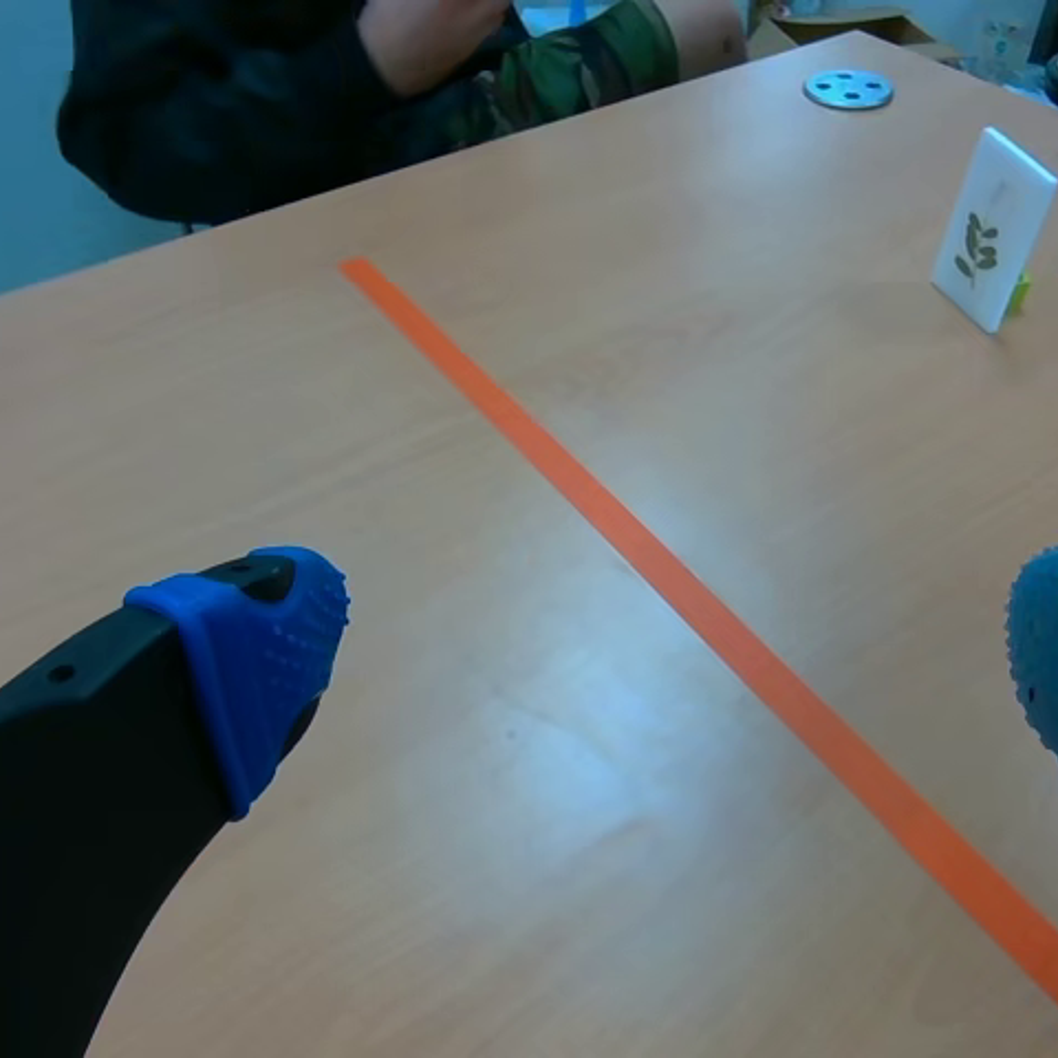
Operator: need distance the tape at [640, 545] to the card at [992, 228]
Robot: 29.3cm
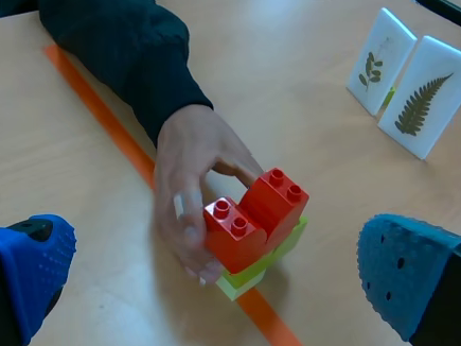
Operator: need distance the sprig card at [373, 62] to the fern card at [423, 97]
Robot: 8.3cm
